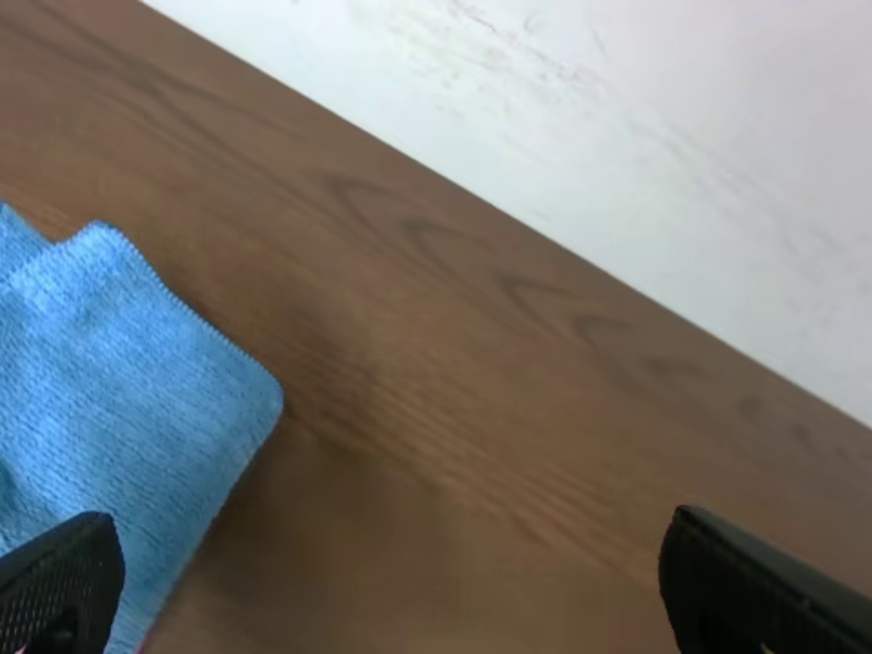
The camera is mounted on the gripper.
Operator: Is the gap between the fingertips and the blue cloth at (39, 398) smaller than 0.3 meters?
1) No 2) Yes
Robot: 2
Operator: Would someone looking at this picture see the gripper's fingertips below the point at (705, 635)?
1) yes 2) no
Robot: 2
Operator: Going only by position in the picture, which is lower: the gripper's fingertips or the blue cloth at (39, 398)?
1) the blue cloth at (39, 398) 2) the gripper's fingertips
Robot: 2
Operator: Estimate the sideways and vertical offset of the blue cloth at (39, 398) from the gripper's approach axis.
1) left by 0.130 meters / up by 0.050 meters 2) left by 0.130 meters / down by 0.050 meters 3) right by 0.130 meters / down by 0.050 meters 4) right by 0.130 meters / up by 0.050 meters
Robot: 2
